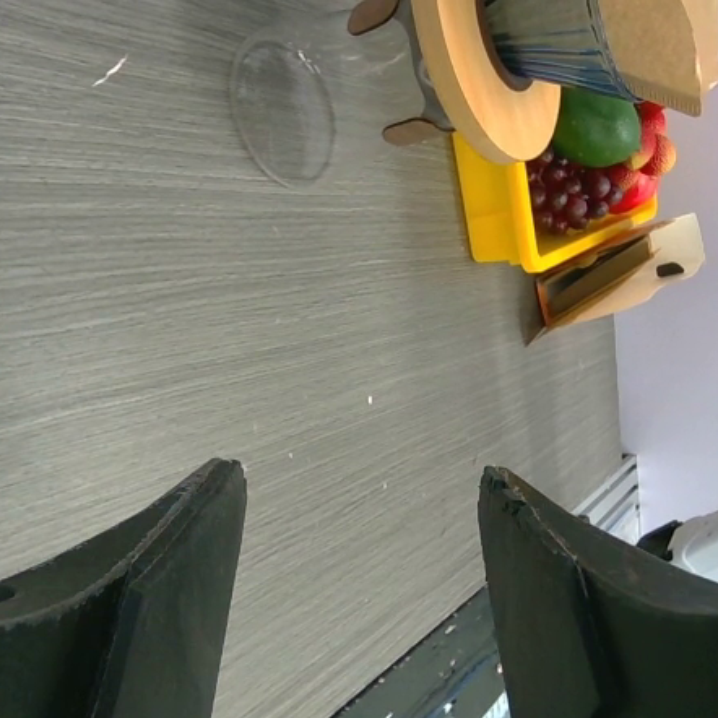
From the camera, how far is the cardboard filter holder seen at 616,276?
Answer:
603 millimetres
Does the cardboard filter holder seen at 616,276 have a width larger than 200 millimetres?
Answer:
No
